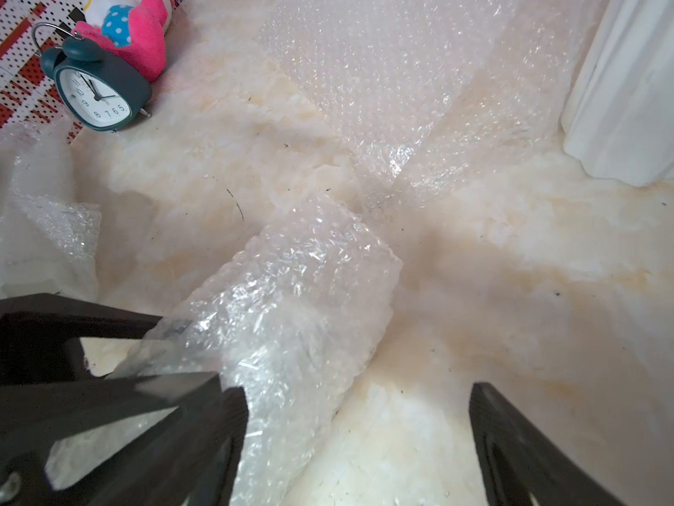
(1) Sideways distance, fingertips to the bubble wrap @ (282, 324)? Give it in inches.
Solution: 1.4 inches left.
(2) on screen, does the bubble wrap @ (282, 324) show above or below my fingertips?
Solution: Above.
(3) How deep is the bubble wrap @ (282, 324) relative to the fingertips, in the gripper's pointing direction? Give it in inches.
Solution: 1.8 inches.
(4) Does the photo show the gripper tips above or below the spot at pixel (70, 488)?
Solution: Above.
